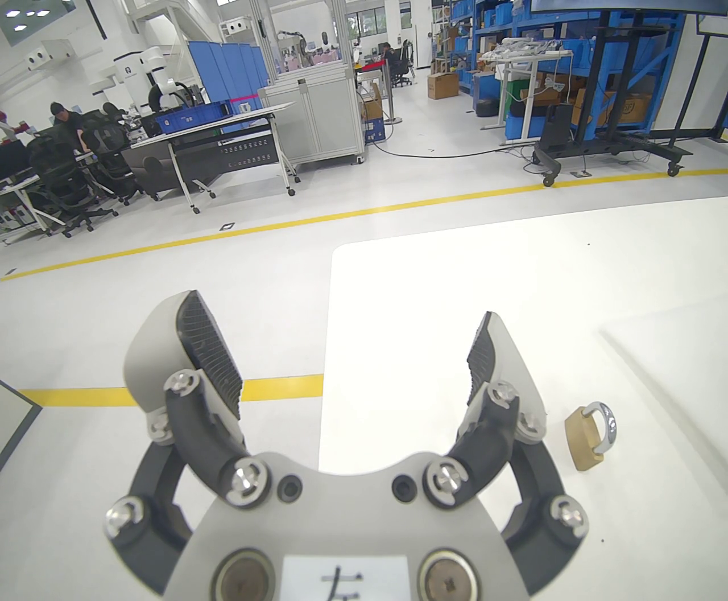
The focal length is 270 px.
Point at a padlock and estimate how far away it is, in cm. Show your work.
Pixel: (587, 449)
Opposite edges: (583, 407), (601, 461)
Apparent size = sqrt((601 - 583)**2 + (461 - 407)**2) = 57 px
Real size ~ 4.3 cm
Depth = focal length * real size / apparent size = 270 * 4.3 / 57 = 20.4 cm
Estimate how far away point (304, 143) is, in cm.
287.7
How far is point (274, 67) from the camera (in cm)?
249.9
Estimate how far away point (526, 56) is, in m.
2.237
